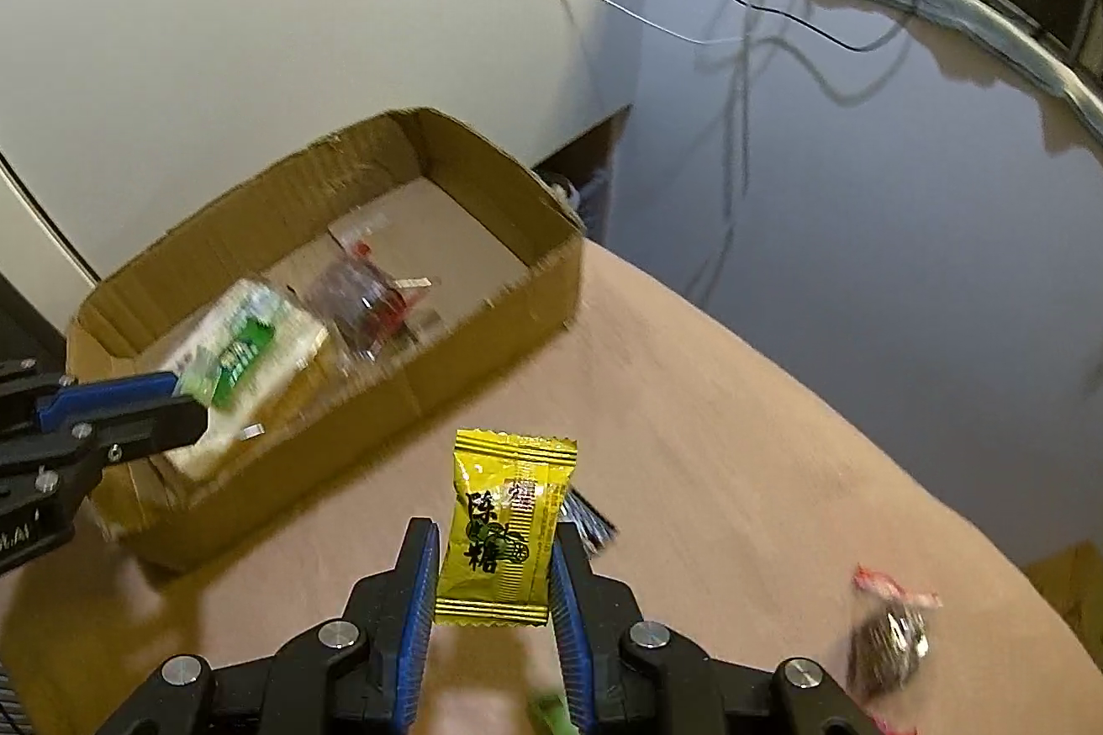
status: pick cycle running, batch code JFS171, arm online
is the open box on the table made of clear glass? No, it's brown cardboard.
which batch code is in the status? Batch code JFS171.
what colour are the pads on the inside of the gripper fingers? The pads are blue.
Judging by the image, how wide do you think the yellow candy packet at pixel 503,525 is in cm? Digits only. 2.3
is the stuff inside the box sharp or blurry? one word Blurry
